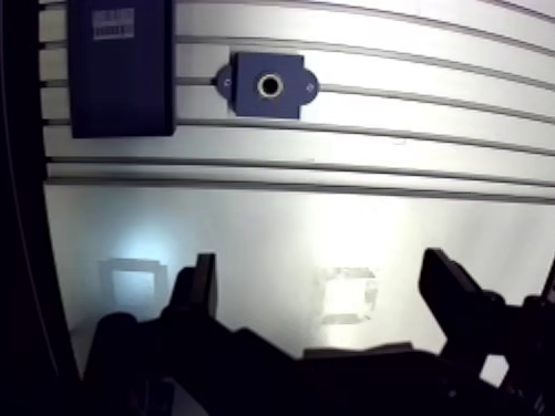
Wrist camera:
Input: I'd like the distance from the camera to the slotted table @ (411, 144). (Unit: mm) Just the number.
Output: 534
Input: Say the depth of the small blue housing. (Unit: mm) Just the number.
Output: 474
